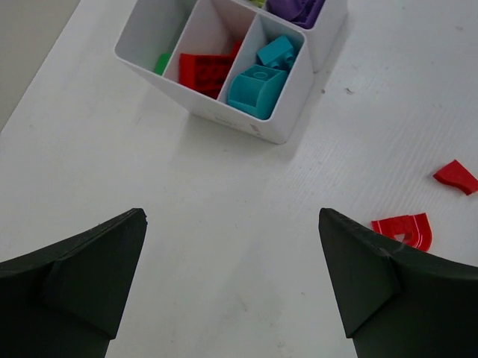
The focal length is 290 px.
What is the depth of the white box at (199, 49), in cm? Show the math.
Actual size ≈ 19.3 cm
Edges: (128, 20), (307, 95)
Size in pixels = √((307 − 128)² + (95 − 20)²) = 194 px
Depth = focal length × actual size ÷ size in pixels = 290 × 19.3 ÷ 194 = 28.9 cm
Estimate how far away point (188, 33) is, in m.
0.27
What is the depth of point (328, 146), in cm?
31.4
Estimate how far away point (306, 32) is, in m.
0.27
